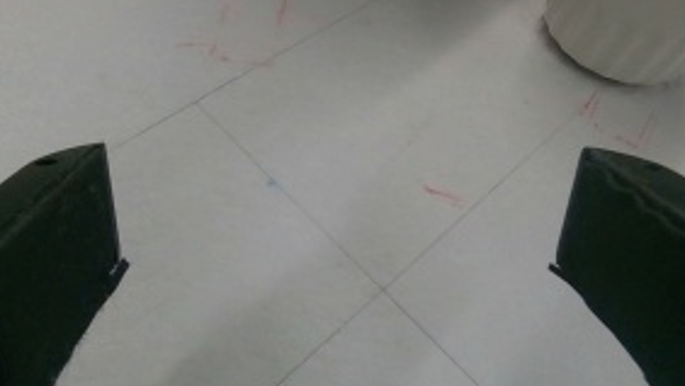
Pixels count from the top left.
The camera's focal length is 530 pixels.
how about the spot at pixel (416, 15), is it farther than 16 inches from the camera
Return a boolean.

false

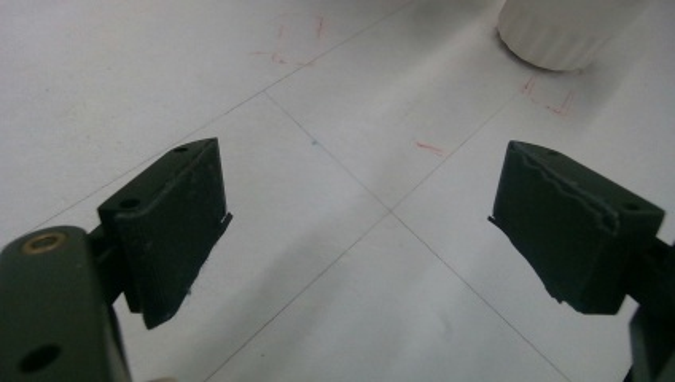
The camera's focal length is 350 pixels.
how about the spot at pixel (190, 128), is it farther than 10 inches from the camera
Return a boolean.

false

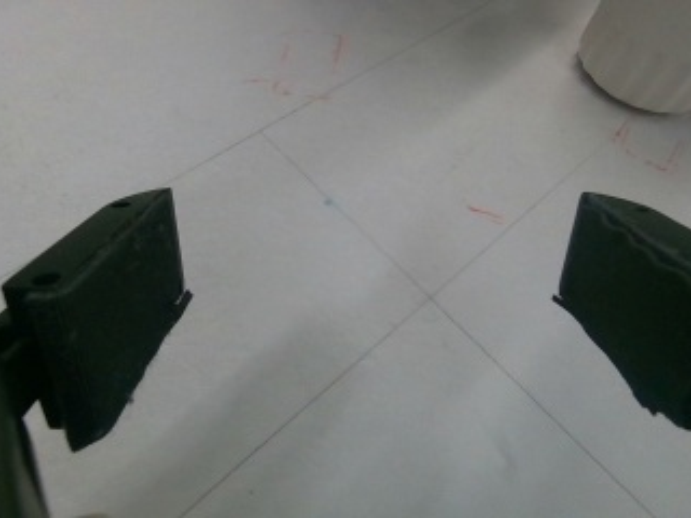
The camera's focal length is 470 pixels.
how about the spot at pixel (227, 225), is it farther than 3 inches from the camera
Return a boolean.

true

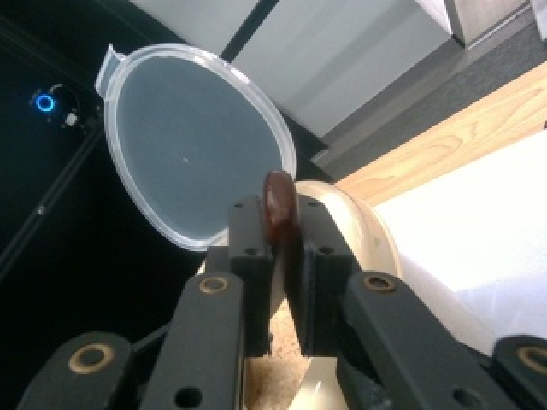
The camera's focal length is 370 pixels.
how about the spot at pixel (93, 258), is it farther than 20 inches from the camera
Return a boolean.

true

